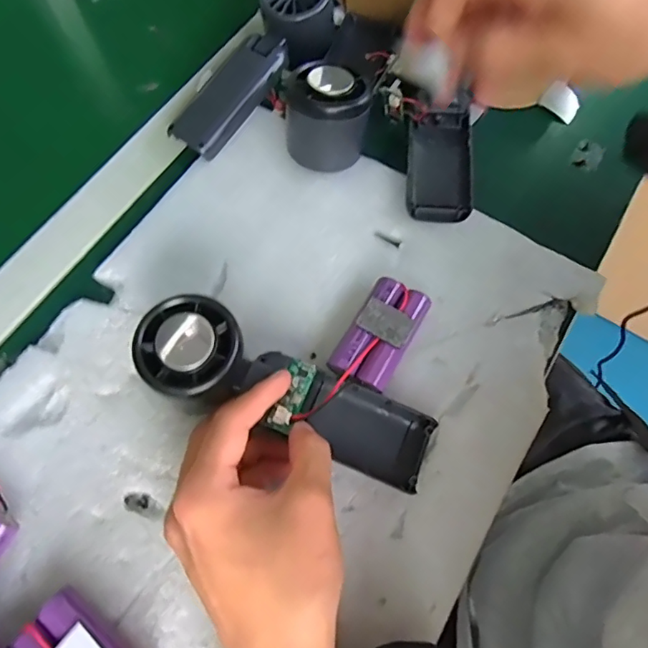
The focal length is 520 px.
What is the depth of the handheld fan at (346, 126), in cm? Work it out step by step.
Edge pixels: (284, 85), (472, 172)
Real size ≈ 13.8 cm
Size in pixels = √((472 − 284)² + (172 − 85)²) = 207 px
Distance = focal length × real size ÷ size in pixels = 520 × 13.8 ÷ 207 = 34.7 cm
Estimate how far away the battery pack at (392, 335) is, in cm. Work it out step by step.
Edge pixels: (405, 287), (354, 377)
Real size ≈ 6.2 cm
Size in pixels = √((405 − 354)² + (377 − 287)²) = 103 px
Distance = focal length × real size ÷ size in pixels = 520 × 6.2 ÷ 103 = 31.3 cm
